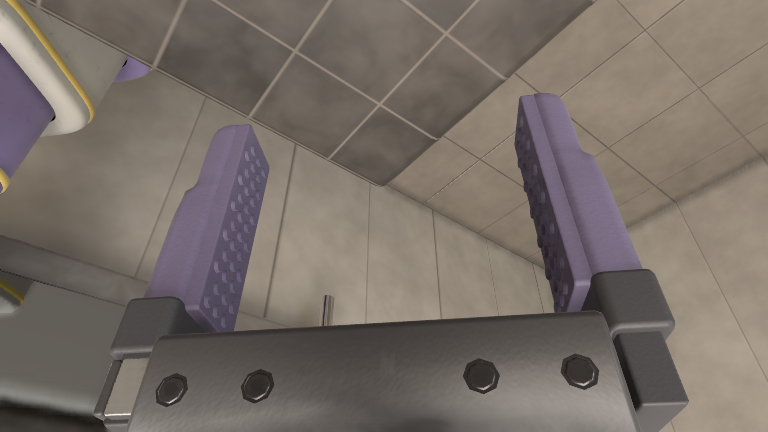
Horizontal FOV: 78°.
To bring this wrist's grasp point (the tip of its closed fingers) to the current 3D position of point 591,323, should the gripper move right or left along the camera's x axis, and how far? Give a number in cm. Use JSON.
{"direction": "right", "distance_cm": 2.9}

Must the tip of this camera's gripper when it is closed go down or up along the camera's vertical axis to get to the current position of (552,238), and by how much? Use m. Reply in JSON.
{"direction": "down", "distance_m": 0.027}

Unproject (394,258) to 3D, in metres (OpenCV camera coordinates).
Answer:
(0.034, 0.139, 1.558)

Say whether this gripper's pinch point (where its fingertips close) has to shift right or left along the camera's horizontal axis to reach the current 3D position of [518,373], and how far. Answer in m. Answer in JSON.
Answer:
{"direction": "right", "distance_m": 0.018}

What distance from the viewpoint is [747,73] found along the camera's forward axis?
137.2 centimetres

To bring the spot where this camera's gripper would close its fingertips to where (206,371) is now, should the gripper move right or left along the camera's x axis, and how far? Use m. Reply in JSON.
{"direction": "left", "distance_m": 0.027}

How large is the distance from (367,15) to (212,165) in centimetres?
30.3

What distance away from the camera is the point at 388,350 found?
0.069 metres

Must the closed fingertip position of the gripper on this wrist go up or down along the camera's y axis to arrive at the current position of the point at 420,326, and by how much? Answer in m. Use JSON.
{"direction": "down", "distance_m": 0.039}

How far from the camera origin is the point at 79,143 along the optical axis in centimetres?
108.2

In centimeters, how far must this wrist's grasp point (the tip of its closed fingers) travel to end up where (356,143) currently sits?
35.9

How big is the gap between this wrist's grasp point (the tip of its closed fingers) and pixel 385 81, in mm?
313

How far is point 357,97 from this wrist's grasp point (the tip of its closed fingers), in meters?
0.324

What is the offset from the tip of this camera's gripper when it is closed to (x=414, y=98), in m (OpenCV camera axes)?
(0.028, -0.086, 0.311)

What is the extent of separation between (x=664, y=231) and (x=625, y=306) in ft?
6.562

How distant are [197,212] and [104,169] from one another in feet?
3.788

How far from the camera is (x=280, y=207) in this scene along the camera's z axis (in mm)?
1362

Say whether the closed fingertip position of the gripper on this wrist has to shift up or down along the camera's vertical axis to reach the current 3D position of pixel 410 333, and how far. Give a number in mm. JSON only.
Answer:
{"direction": "down", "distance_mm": 40}

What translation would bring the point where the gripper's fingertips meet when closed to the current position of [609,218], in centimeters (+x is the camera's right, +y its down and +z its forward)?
(4.2, 2.3, -3.8)

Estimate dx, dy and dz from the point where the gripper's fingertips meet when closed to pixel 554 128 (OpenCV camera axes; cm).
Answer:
(3.8, 0.2, -2.0)
